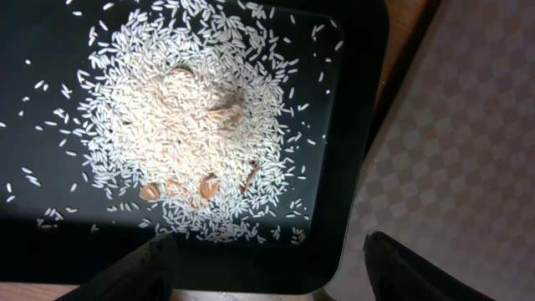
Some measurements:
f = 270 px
How close are the fingertips to the black tray at (60, 255), distance-wise (metres)?
=> My estimate: 0.163 metres.
